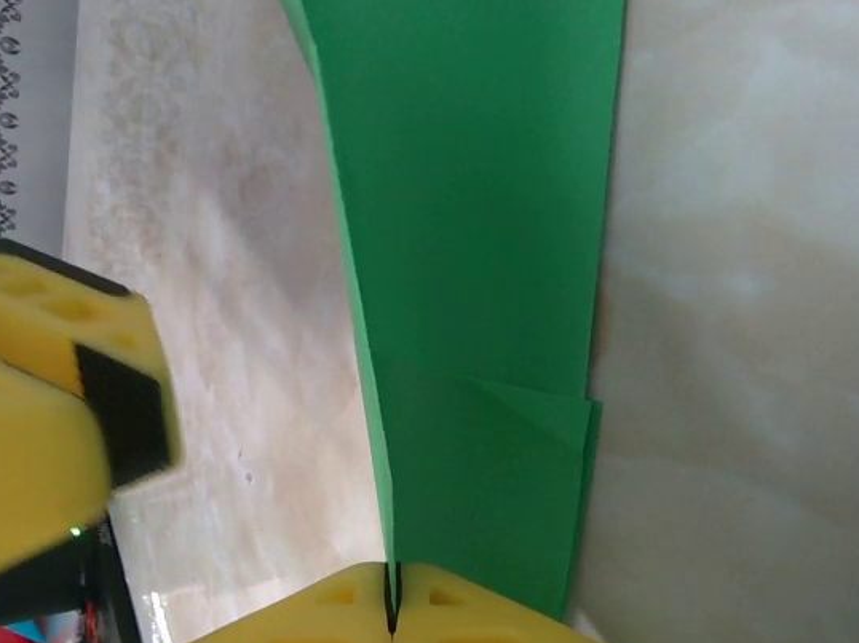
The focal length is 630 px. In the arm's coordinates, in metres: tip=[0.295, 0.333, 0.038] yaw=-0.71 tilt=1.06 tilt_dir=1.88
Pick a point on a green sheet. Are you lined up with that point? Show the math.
Green sheet: at (467, 83)
Where the gripper would land if lowered straight down: (472, 579)
Error right in the image ≈ 0.000 m
Error up in the image ≈ 0.081 m
Image right, in the arm's axes = (cos(yaw), sin(yaw)) = (cos(-0.71), sin(-0.71)) = (0.758, -0.652)
Image up, in the arm's axes = (-sin(yaw), cos(yaw)) = (0.652, 0.758)
Move = error right × image right + error up × image up = 0.000 × (0.758, -0.652) + 0.081 × (0.652, 0.758) = (0.053, 0.061) m
Target = tip + move = (0.295, 0.333) + (0.053, 0.061) = (0.348, 0.394) m
Length of the move = √(0.053² + 0.061²) = 0.081 m
Lined up (within 0.02 m)? 0.081 ≥ 0.02, so no
